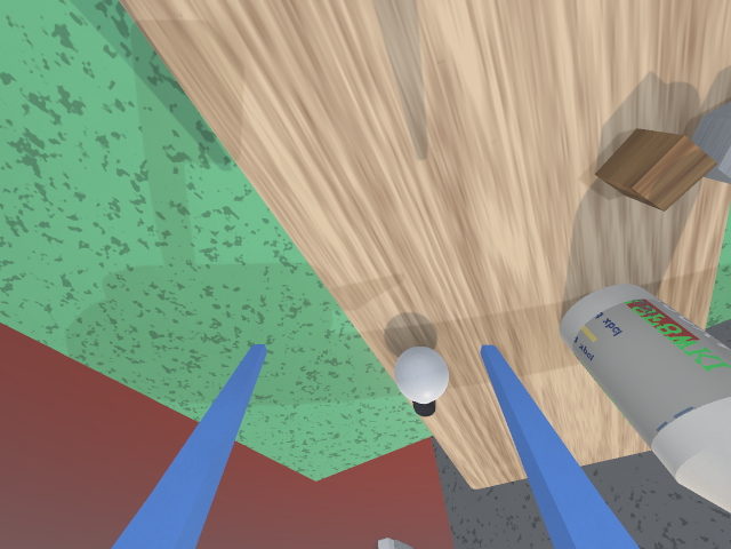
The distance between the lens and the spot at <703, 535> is 35.0cm.
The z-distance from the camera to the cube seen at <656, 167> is 11.7cm.
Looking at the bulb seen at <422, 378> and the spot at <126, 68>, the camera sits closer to the spot at <126, 68>.
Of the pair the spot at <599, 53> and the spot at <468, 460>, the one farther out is the spot at <468, 460>.
